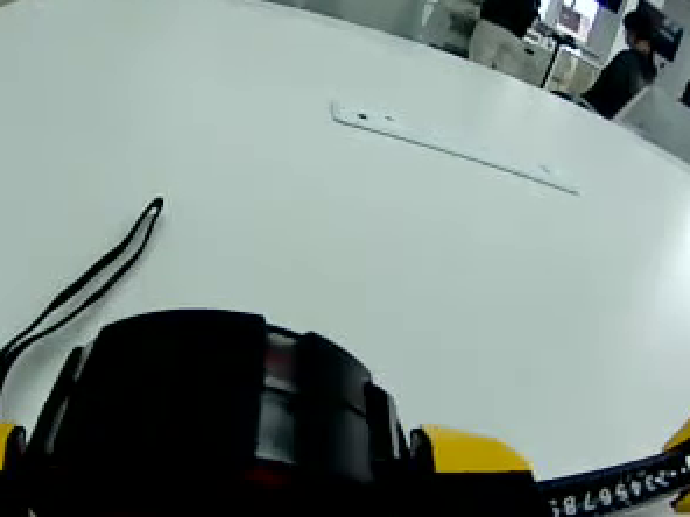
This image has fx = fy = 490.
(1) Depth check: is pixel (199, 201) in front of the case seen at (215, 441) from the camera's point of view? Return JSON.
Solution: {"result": false}
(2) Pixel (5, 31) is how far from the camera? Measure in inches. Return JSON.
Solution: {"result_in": 16.0}
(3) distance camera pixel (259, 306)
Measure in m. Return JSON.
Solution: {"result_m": 0.224}
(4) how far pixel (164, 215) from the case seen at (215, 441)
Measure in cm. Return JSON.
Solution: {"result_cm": 19.8}
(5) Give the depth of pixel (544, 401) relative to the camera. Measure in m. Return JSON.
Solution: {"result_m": 0.235}
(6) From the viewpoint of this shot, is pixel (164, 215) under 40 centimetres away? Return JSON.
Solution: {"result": true}
